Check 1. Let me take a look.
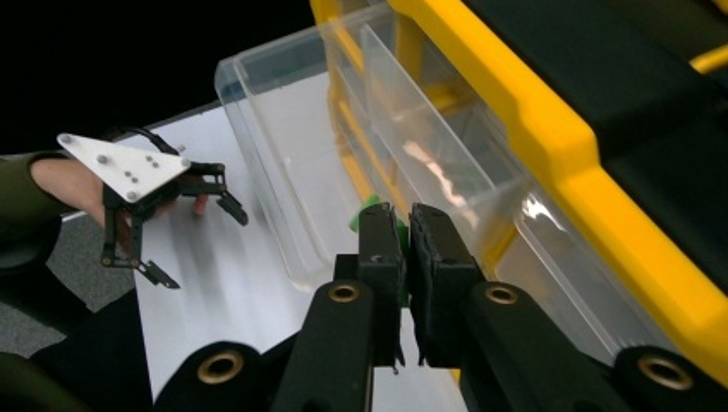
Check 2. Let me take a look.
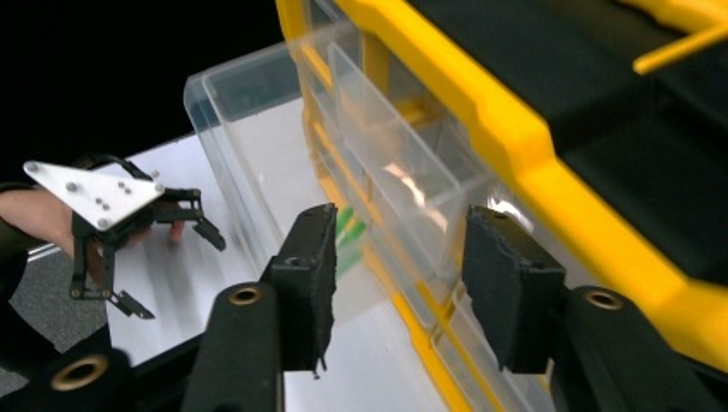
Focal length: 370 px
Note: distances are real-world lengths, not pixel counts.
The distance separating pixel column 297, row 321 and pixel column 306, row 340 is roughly 5 millimeters.
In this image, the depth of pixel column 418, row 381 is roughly 370 millimeters.
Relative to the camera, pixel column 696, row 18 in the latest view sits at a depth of 165 millimeters.
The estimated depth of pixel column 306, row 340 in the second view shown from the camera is 76 millimeters.
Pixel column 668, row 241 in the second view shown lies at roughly 108 millimeters from the camera.
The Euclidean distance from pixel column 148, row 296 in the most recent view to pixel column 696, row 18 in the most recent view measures 511 millimeters.
